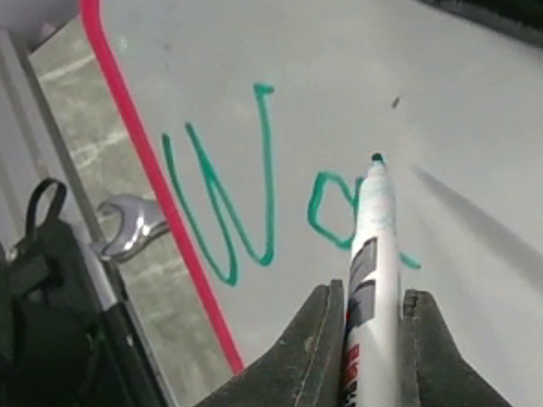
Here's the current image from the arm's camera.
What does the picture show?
A gripper holds a marker over a surface with handwritten letters on it, with a wrench lying off to the side.
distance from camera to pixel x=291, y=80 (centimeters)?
19.9
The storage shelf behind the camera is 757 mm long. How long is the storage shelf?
757 mm
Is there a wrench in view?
Yes, there is.
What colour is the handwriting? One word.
Green
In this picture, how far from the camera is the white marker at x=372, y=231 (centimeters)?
15.5
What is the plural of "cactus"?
Cacti or cactuses
